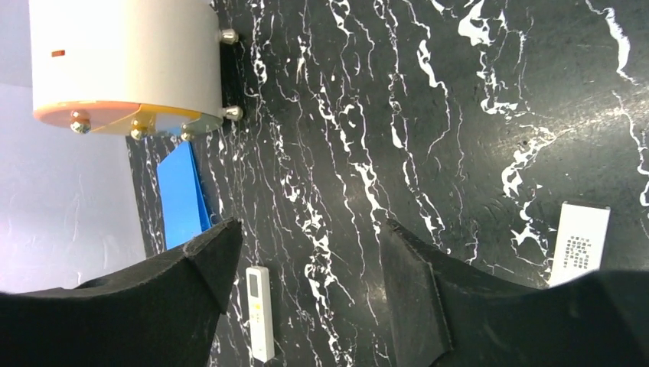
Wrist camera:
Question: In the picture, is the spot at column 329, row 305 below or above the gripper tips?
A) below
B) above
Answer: A)

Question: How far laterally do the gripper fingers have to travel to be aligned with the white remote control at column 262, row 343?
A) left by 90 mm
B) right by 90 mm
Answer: A)

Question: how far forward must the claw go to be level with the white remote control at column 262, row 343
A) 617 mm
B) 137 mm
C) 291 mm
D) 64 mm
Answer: D)

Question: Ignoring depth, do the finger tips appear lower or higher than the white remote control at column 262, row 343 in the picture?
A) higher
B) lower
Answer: A)

